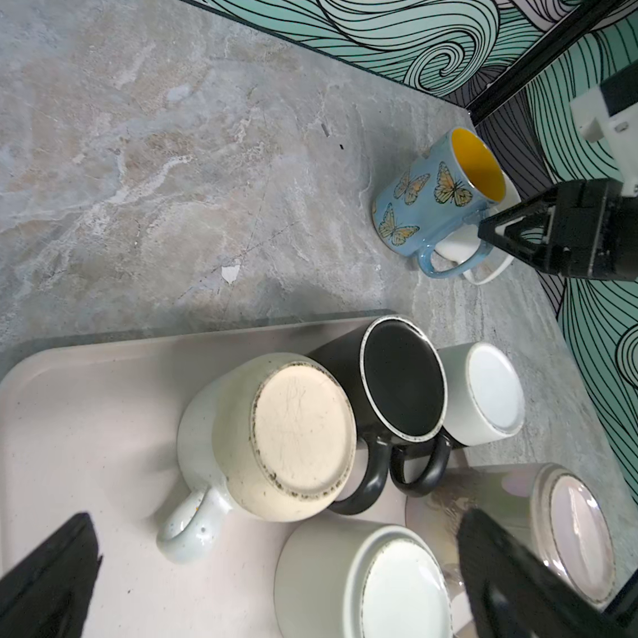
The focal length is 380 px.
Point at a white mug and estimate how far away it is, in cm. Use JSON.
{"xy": [360, 583], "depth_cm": 20.6}
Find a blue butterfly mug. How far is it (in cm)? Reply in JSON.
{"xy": [442, 195], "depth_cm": 37.5}
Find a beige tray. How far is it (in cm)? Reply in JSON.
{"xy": [87, 405], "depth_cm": 24.0}
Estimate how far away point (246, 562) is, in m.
0.257
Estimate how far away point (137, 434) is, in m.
0.249
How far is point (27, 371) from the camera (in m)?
0.226
